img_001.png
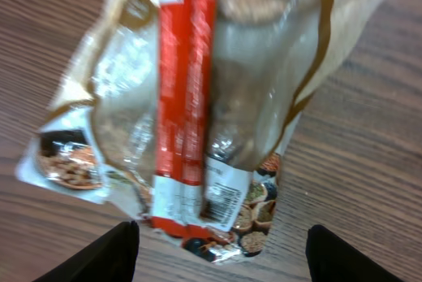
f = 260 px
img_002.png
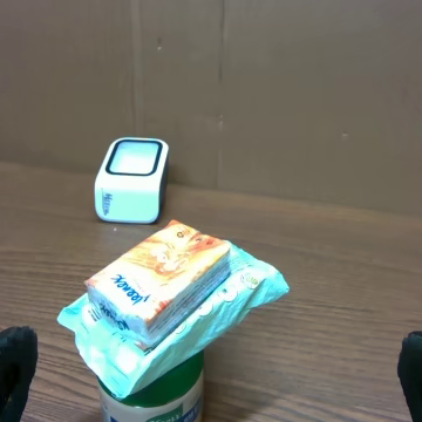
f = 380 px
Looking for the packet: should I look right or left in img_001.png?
right

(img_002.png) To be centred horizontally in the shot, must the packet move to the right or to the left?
right

